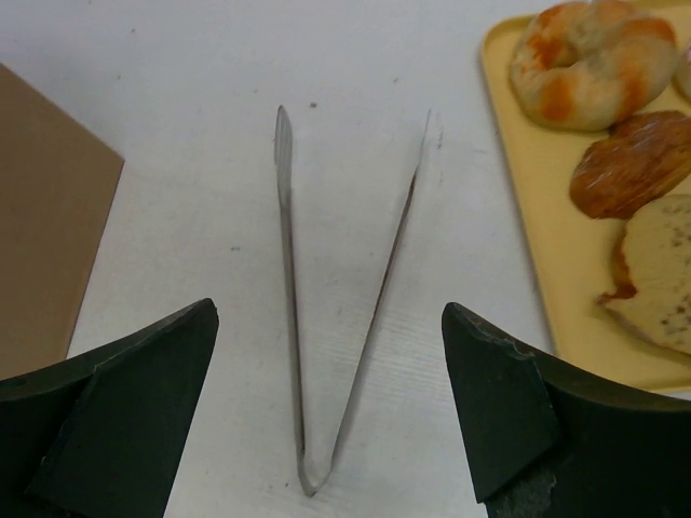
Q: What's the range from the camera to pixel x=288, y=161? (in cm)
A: Approximately 34.8 cm.
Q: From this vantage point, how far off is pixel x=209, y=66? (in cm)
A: Approximately 38.7 cm.
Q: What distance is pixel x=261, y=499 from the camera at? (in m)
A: Approximately 0.275 m.
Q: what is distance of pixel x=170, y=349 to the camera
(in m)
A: Approximately 0.113 m.
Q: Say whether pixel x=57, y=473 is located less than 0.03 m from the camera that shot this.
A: No.
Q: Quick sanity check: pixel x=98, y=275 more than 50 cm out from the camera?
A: No.
